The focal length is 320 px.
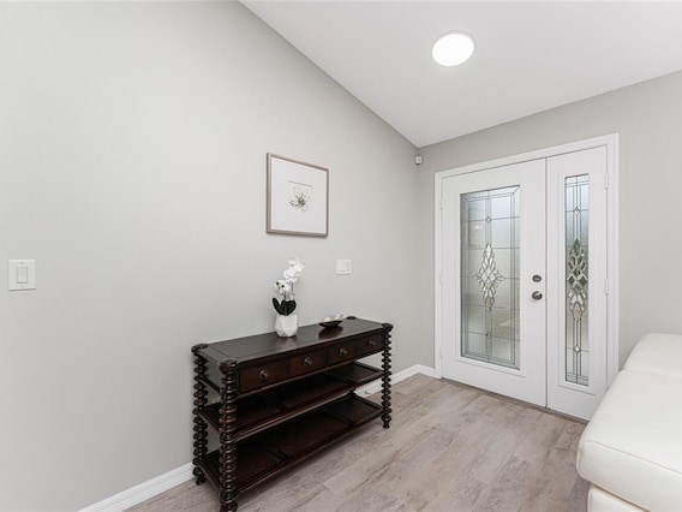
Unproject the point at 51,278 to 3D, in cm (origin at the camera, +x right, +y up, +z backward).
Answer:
(-126, -10, -140)

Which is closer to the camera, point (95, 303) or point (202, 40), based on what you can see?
point (95, 303)

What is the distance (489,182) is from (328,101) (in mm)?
1573

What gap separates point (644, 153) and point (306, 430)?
2.90m

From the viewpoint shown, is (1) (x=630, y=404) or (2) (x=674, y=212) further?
(2) (x=674, y=212)

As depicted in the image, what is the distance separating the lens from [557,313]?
8.21 ft

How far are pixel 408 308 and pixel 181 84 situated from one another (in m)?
2.62

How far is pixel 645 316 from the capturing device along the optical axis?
2.13 meters

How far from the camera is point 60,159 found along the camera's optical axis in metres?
1.42

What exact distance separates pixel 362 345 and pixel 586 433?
1.30 meters

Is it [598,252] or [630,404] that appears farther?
[598,252]

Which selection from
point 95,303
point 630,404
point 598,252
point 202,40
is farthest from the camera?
point 598,252

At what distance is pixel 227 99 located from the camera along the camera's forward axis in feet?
6.39

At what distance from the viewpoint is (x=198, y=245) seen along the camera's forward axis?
183cm

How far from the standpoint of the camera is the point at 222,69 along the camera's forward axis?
1933 mm

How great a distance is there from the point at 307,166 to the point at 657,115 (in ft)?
7.73

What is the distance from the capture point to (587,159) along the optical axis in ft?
7.70

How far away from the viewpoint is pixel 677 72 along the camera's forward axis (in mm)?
2013

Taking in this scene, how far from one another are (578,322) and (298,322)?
6.97 feet

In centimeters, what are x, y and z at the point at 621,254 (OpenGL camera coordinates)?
(196, 1, -221)

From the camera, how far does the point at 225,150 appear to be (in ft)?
6.34

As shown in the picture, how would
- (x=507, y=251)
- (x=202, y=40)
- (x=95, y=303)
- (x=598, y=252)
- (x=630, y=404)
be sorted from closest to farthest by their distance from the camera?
(x=630, y=404)
(x=95, y=303)
(x=202, y=40)
(x=598, y=252)
(x=507, y=251)

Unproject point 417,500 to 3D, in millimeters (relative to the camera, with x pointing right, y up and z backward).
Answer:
(391, -1247, -1622)
